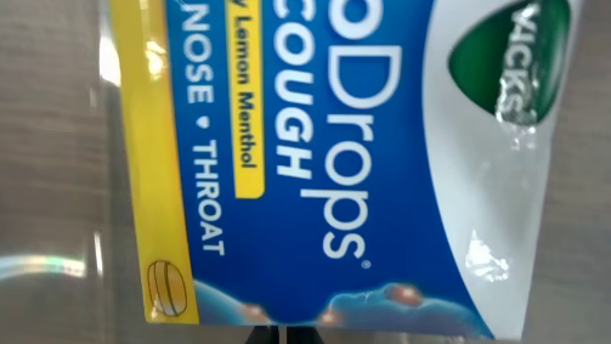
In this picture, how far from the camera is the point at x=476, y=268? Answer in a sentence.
The point at x=476, y=268 lies at roughly 7.3 cm from the camera.

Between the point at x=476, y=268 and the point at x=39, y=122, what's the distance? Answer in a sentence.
As the crow flies, the point at x=476, y=268 to the point at x=39, y=122 is 11.5 cm.

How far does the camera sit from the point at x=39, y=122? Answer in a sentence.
The range from the camera to the point at x=39, y=122 is 10.6 cm.

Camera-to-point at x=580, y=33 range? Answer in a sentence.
From where the picture was taken, the point at x=580, y=33 is about 10.1 cm away.

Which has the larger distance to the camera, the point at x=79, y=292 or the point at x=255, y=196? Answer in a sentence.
From the camera's viewpoint, the farther of the point at x=79, y=292 and the point at x=255, y=196 is the point at x=79, y=292.

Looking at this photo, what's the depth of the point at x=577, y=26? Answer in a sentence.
In camera coordinates, the point at x=577, y=26 has a depth of 10.0 cm.

